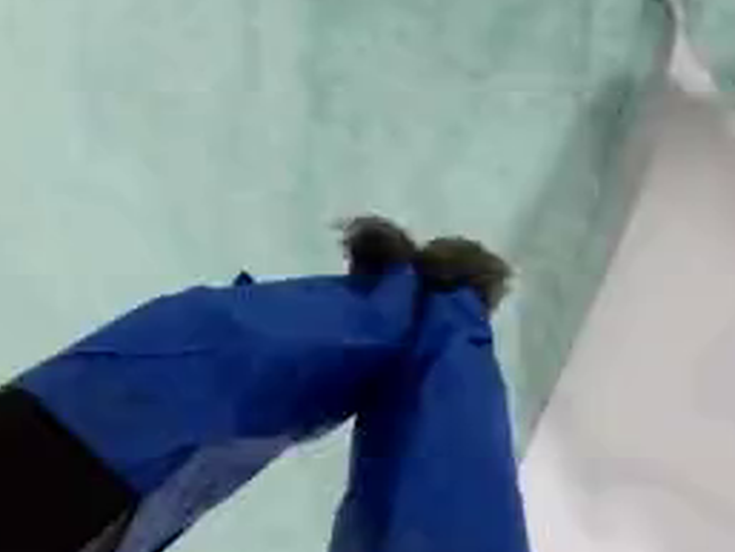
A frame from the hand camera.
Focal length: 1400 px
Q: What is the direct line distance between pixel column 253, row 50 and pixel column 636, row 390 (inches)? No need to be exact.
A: roughly 5 in
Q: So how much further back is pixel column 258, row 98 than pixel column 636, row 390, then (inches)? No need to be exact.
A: roughly 2 in
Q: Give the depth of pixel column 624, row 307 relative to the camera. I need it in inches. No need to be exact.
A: roughly 11 in
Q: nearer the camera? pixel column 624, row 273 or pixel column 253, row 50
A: pixel column 624, row 273
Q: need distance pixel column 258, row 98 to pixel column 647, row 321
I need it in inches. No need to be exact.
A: roughly 4 in
